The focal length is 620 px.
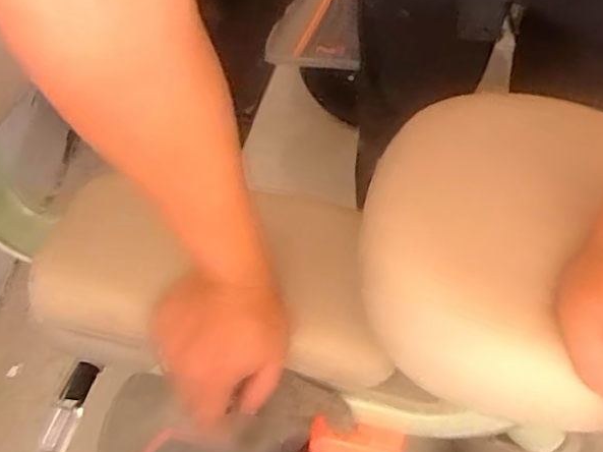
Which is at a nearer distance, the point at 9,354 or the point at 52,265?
the point at 52,265

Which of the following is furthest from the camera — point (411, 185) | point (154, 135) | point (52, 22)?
point (411, 185)

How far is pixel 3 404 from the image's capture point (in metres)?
1.04

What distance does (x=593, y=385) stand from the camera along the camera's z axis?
1.067 feet

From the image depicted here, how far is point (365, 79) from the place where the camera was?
0.71 meters

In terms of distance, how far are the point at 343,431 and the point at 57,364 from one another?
75.0 centimetres

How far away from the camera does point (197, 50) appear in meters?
0.33

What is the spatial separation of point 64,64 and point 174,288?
235 mm

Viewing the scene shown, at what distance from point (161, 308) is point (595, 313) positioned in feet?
0.98

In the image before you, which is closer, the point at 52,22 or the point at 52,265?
the point at 52,22

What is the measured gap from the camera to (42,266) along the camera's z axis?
20.28 inches

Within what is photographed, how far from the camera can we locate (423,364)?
1.177ft

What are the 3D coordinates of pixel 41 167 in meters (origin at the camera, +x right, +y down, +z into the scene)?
(-0.541, -0.121, 1.280)

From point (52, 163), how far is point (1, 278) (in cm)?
29.2

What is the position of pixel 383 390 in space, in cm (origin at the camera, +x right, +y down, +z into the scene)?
(6.5, 13.0, 48.5)

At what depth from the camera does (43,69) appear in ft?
0.94

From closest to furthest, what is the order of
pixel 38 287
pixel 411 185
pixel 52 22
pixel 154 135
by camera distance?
pixel 52 22 < pixel 154 135 < pixel 411 185 < pixel 38 287

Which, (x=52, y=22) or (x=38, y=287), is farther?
(x=38, y=287)

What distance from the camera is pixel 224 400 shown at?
1.456 ft

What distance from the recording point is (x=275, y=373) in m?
0.46

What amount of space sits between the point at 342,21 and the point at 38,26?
2.865 feet

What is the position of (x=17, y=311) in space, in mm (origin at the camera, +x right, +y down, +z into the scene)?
(-527, 158, 1142)

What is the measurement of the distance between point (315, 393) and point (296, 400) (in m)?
0.02
